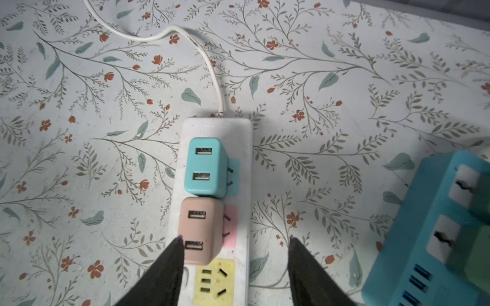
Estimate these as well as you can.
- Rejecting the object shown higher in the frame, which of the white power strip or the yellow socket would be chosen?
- The yellow socket
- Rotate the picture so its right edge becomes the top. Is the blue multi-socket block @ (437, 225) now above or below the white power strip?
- Above
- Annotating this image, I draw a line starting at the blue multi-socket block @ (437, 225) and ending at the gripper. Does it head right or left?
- Left
